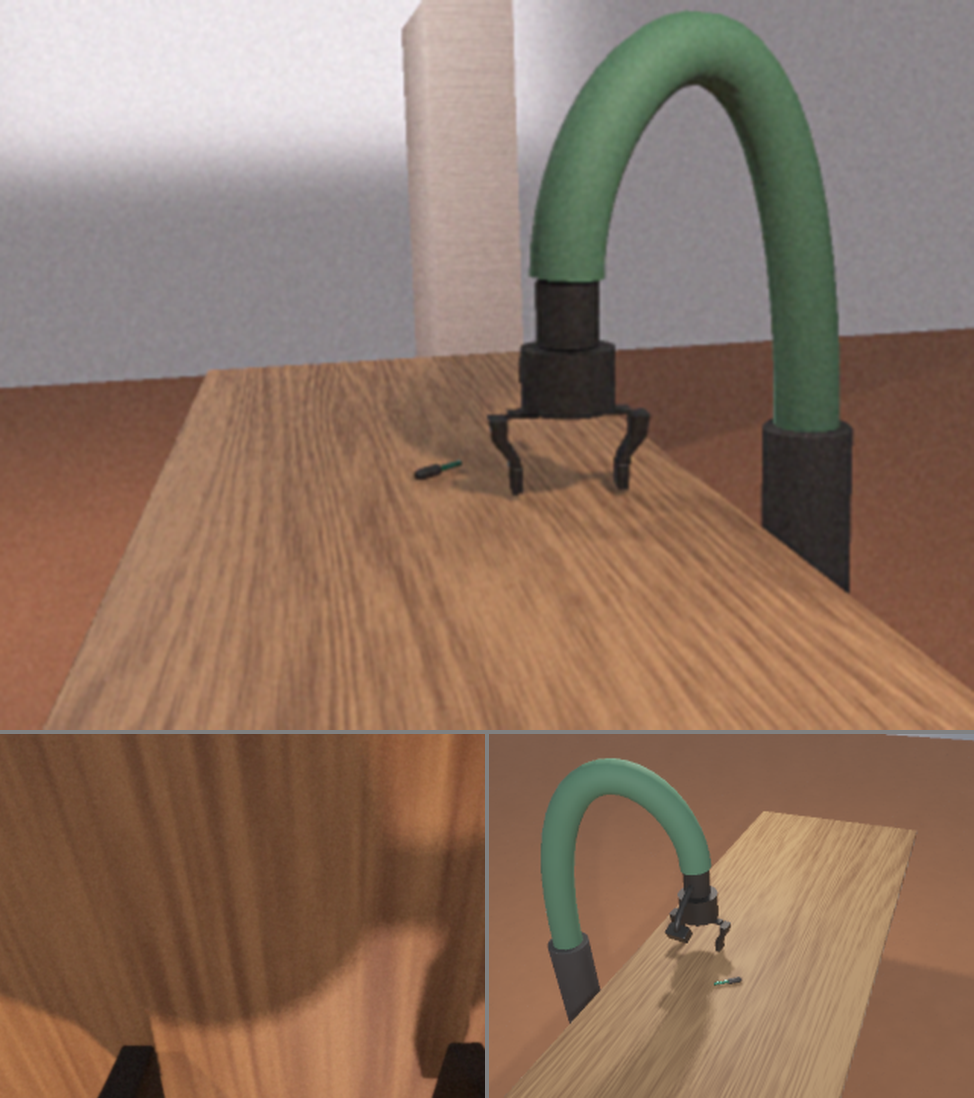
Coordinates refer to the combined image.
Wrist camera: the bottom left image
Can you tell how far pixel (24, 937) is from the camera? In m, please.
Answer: 0.099 m.
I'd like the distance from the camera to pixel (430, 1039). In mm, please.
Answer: 105 mm.
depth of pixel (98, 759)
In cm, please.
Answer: 8.1 cm.
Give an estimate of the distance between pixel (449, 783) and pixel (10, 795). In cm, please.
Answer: 9.6 cm.
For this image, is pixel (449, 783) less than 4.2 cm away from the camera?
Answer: Nope.
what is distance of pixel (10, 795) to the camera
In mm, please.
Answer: 85 mm.
